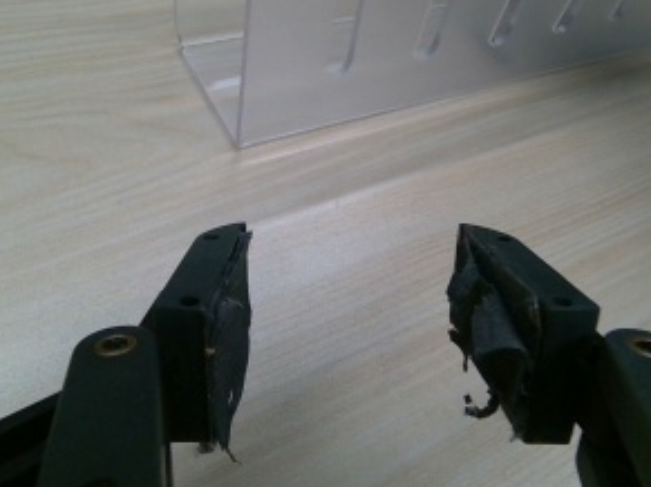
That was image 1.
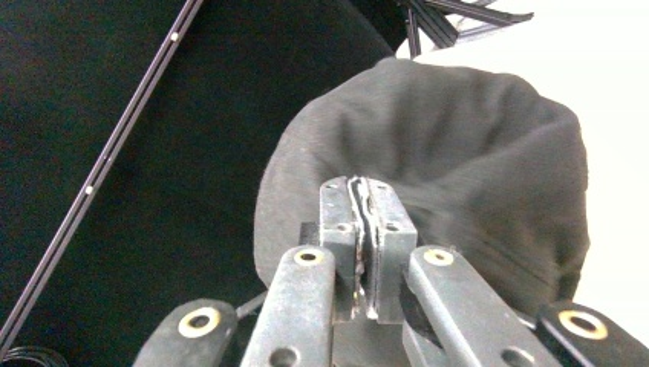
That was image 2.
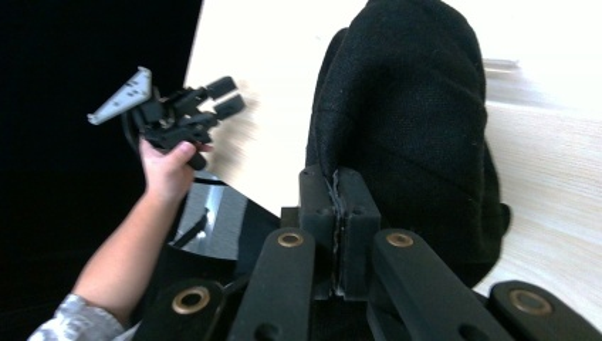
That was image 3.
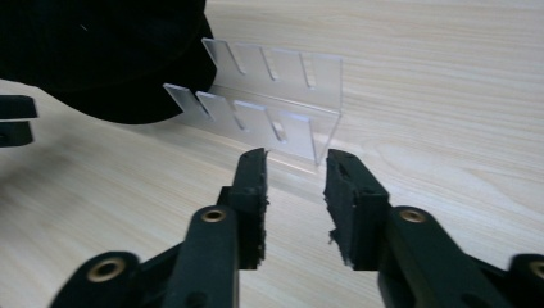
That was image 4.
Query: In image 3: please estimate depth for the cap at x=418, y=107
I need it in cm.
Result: The camera is separated from the cap at x=418, y=107 by 12.9 centimeters.
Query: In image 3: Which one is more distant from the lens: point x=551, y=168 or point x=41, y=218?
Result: Of the two, point x=551, y=168 and point x=41, y=218, the farther is point x=41, y=218.
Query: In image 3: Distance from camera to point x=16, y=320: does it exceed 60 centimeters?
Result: Yep
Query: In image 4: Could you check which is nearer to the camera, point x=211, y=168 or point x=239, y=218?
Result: Weighing point x=211, y=168 against point x=239, y=218 for camera distance, the nearer is point x=239, y=218.
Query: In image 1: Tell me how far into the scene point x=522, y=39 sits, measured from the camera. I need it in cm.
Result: Point x=522, y=39 sits 20.6 centimeters from the camera.
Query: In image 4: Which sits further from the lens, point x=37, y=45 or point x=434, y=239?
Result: Seen from the camera, of point x=434, y=239 and point x=37, y=45 the further one is point x=37, y=45.
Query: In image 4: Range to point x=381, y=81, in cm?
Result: The photo places point x=381, y=81 at a depth of 28.7 centimeters.
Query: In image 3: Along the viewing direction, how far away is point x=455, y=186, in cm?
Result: The camera sees point x=455, y=186 at a depth of 12.5 centimeters.
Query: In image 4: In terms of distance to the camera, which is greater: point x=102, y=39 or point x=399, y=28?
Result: Looking at point x=102, y=39 and point x=399, y=28, the one further back is point x=399, y=28.
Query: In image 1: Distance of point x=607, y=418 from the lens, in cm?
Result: Looking through the camera, point x=607, y=418 is about 7.0 centimeters away.
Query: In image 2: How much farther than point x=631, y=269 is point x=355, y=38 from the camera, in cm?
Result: From the camera, point x=355, y=38 is more distant than point x=631, y=269 by 107.2 centimeters.
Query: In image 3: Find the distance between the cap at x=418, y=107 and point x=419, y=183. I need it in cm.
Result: The Euclidean distance from the cap at x=418, y=107 to point x=419, y=183 measures 3.2 centimeters.
